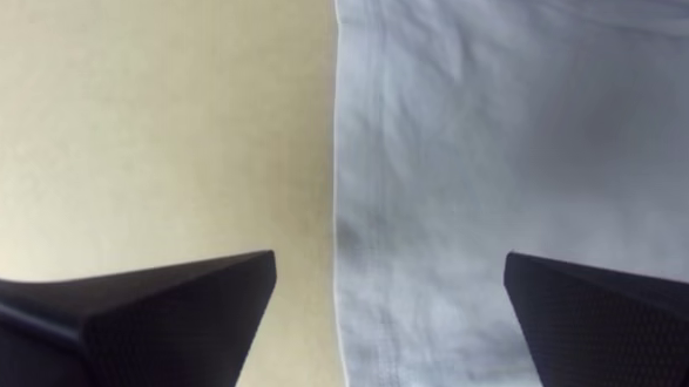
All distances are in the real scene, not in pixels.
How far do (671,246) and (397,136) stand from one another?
0.504 feet

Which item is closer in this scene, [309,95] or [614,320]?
[614,320]

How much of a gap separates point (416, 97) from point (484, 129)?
0.031 metres

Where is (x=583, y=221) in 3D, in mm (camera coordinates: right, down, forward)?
(103, 14, 153)

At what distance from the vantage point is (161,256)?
0.141 metres

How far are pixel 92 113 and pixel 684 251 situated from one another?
0.960 feet

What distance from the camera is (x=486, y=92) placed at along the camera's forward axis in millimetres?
158

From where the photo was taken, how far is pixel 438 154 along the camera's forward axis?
6.02 inches

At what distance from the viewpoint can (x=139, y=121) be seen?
0.147 m

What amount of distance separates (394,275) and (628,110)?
143 mm

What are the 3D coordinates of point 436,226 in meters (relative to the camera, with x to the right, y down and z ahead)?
(0.034, 0.013, 0.149)

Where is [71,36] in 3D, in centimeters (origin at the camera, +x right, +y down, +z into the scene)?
(-13.3, -7.0, 15.0)

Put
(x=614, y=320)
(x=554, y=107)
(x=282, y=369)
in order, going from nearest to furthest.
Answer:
(x=614, y=320) → (x=282, y=369) → (x=554, y=107)

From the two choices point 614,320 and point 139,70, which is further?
point 139,70

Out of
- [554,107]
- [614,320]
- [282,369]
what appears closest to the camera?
[614,320]

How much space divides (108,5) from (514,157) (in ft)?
0.647

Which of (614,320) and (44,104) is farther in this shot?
(44,104)

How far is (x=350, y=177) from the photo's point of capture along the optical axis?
15.0 centimetres

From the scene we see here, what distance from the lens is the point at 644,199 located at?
0.158 meters

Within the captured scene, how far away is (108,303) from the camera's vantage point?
0.171 ft

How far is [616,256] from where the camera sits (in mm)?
152

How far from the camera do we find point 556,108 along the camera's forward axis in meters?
0.160

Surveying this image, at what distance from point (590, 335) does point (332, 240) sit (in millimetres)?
97
